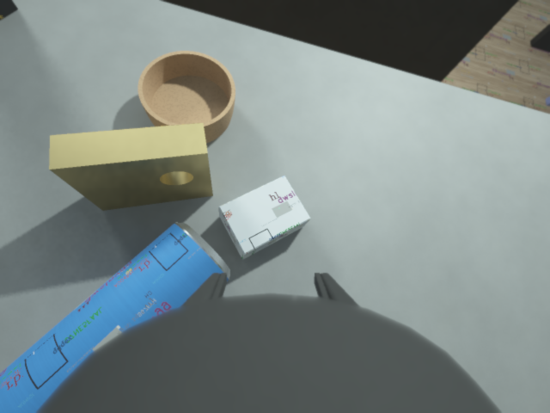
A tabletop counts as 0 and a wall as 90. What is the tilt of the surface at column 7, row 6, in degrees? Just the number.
90
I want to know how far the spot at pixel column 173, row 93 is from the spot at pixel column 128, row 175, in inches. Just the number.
4.5
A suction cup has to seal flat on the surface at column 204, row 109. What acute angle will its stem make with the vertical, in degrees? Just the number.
0
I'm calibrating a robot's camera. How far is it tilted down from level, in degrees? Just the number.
69
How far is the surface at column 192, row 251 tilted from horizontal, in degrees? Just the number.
3
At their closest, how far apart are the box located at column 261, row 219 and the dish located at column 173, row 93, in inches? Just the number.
2.4
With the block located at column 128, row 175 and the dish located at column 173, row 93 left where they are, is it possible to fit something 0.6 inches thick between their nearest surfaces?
yep
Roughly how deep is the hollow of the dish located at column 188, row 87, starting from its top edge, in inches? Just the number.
0.9
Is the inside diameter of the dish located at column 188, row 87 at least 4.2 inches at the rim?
nope
